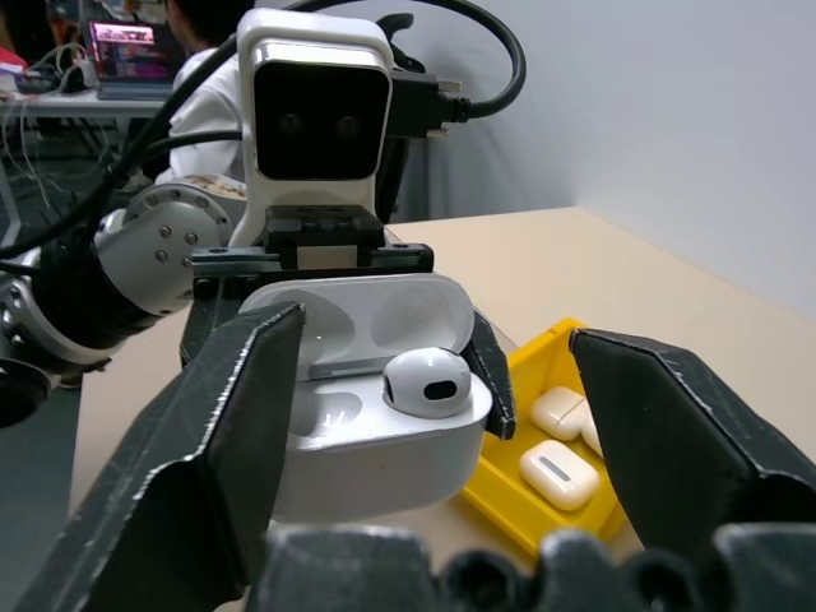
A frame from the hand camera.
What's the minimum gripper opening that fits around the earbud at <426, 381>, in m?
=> 0.019 meters
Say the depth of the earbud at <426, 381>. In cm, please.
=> 11.0 centimeters
